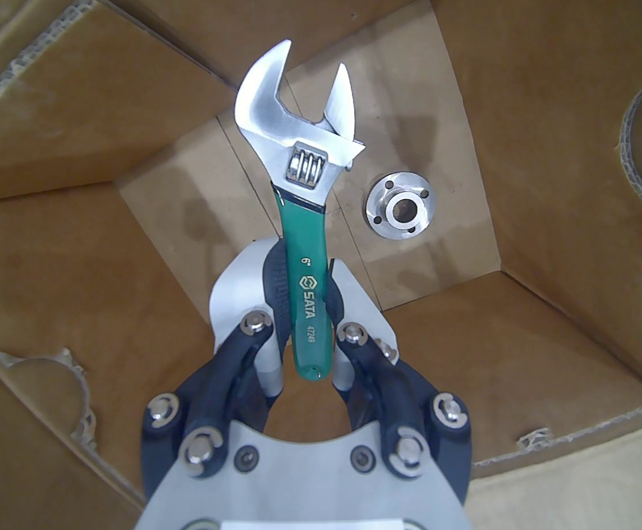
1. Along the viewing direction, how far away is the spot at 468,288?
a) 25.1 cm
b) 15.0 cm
a) 25.1 cm
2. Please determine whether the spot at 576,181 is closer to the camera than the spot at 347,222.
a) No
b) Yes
b) Yes
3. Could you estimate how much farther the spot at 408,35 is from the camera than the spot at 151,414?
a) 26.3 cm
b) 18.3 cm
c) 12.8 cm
c) 12.8 cm
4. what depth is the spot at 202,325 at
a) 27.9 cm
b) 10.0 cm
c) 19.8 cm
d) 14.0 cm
a) 27.9 cm
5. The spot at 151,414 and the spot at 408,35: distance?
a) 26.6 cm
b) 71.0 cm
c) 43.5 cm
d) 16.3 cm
a) 26.6 cm
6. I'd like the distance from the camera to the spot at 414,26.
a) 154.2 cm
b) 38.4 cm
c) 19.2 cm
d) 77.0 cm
c) 19.2 cm
